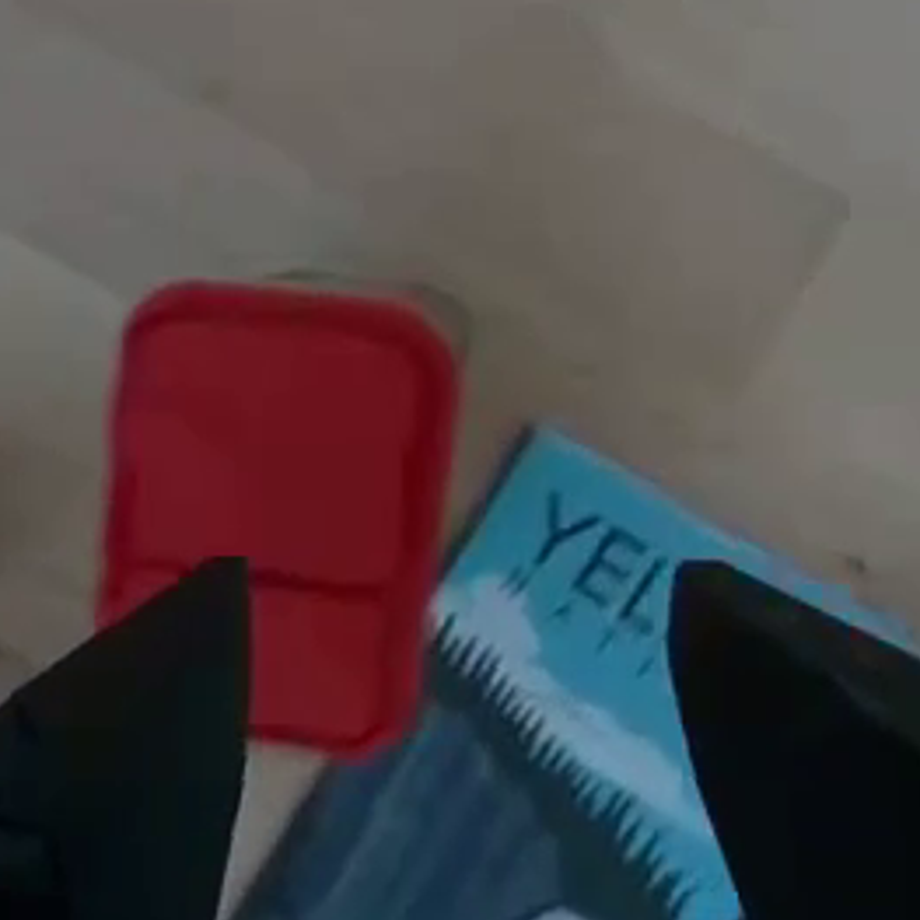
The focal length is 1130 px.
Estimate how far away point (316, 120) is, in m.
0.230
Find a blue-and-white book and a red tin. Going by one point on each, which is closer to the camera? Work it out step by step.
Blue-and-white book: at (627, 683), depth ≈ 23.1 cm
Red tin: at (281, 501), depth ≈ 16.0 cm
Compare the depths: 16.0 < 23.1
Closer to the camera: red tin
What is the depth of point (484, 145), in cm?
22.7
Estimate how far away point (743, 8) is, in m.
0.217
